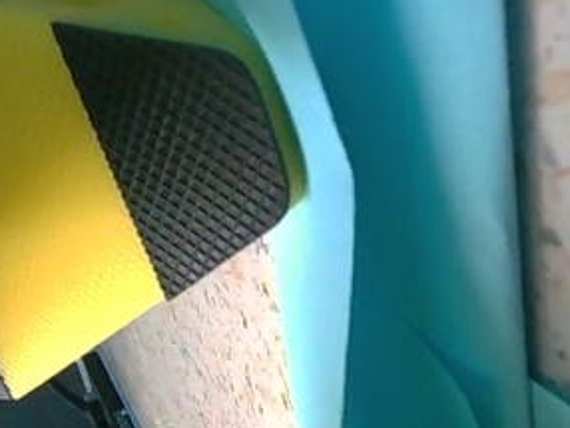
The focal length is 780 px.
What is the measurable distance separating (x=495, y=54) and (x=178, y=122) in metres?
0.03

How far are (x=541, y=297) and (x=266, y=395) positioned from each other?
93 millimetres

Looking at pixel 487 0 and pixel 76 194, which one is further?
pixel 76 194

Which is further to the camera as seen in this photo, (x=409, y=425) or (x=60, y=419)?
(x=60, y=419)

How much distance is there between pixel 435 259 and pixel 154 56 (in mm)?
30

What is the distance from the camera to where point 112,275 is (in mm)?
85

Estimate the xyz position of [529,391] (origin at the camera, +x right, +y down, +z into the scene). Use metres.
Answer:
(0.020, 0.014, 0.061)

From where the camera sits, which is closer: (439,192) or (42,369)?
(439,192)

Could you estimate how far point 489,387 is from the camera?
6.5 centimetres

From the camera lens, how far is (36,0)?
0.269ft

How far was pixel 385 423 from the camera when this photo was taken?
81mm

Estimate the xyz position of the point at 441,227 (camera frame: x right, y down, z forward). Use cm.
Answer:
(1.3, 0.1, 6.4)

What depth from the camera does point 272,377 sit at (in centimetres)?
13.8

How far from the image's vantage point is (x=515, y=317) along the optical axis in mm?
60

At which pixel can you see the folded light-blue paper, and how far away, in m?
(423, 233), 0.066 m

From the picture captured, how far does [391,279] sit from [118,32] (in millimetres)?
33

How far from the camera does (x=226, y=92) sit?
0.07 meters

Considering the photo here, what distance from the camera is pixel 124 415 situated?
459mm
